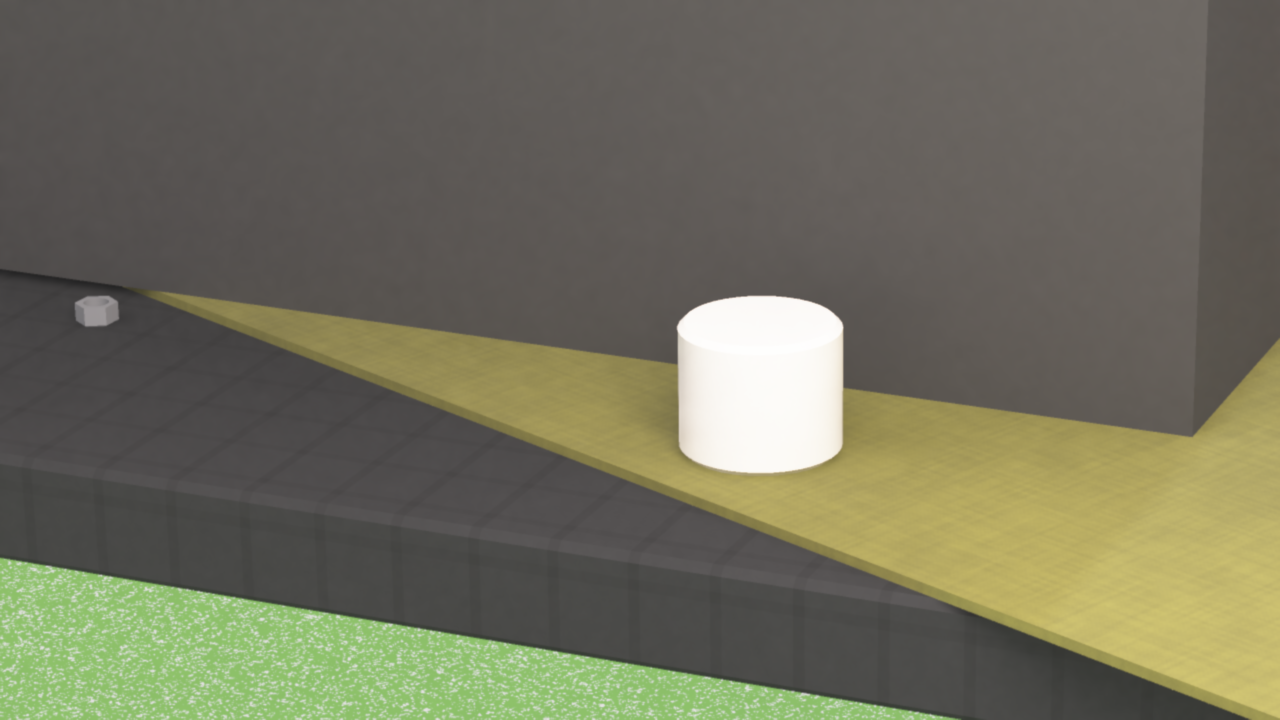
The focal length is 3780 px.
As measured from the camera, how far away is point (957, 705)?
809 millimetres

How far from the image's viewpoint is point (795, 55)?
0.90m

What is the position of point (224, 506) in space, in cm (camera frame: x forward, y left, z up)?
(87.1, 9.6, -3.4)

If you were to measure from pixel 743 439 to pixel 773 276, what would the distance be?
0.226 feet

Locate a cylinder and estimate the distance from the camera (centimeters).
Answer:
(760, 385), 85.7 centimeters

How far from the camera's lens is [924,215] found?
896 millimetres

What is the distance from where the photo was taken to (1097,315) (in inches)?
34.85

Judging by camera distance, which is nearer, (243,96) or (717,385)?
(717,385)

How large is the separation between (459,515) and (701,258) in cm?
10.9

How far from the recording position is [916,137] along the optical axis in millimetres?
890

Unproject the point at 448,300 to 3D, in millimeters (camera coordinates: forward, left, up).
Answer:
(960, 49, 15)

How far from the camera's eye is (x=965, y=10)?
2.870ft

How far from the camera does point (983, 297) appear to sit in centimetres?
89.6

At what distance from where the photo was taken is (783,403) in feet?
2.82

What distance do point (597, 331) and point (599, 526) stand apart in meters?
0.11

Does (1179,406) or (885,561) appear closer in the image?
(885,561)
